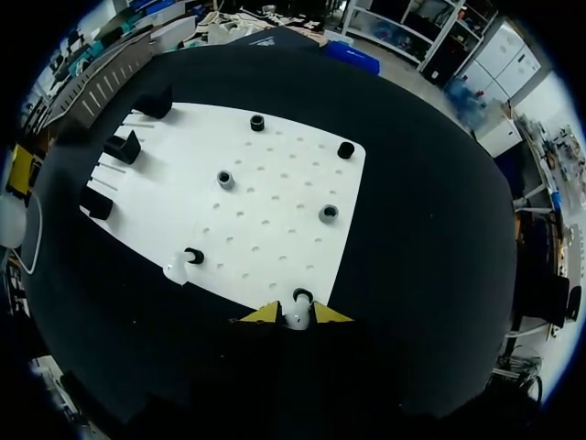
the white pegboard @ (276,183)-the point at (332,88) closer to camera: The white pegboard @ (276,183)
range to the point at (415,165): 0.175 m
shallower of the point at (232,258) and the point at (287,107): The point at (232,258)
